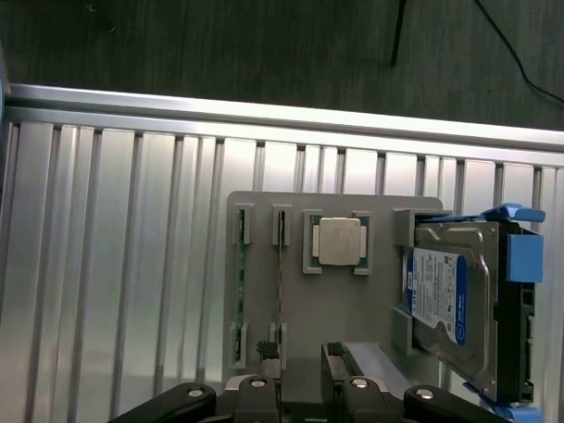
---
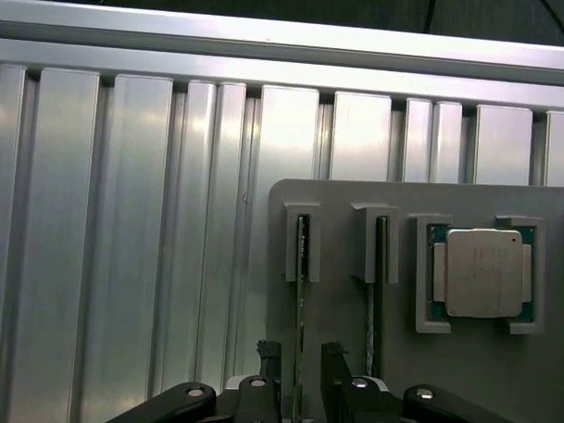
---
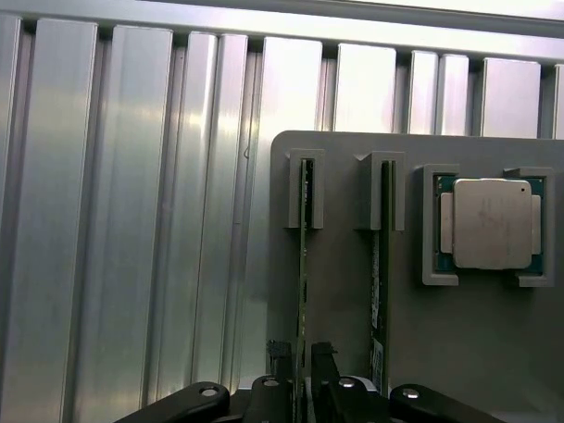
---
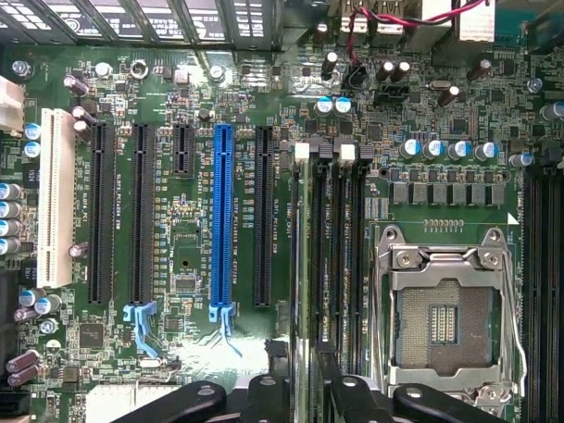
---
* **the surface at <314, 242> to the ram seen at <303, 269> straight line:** 1.5 centimetres
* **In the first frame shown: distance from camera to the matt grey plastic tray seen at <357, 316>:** 34.5 centimetres
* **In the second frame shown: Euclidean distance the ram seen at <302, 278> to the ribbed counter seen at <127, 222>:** 9.8 centimetres
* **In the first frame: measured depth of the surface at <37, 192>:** 35.1 centimetres
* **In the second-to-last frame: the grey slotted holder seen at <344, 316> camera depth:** 18.0 centimetres
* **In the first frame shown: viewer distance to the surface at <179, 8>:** 122.2 centimetres
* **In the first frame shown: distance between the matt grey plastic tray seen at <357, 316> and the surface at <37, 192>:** 33.1 centimetres
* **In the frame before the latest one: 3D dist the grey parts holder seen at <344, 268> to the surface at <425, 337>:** 5.3 centimetres
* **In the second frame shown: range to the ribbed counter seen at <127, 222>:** 19.4 centimetres
